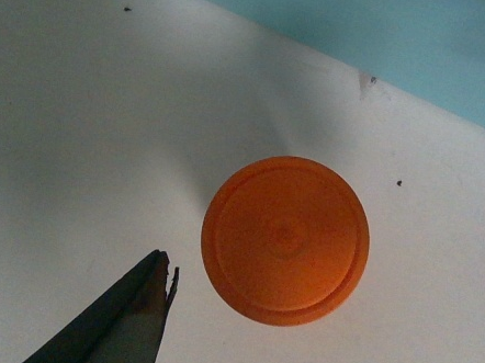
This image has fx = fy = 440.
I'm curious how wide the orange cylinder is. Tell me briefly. In reality, the orange cylinder is 4.5 cm wide.
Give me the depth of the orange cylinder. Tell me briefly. Looking through the camera, the orange cylinder is about 11.7 cm away.
